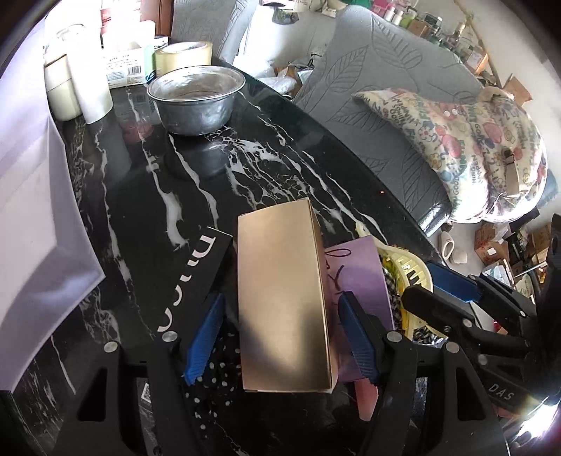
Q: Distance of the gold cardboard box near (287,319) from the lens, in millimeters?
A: around 91 mm
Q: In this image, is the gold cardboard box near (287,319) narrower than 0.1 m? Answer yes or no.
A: yes
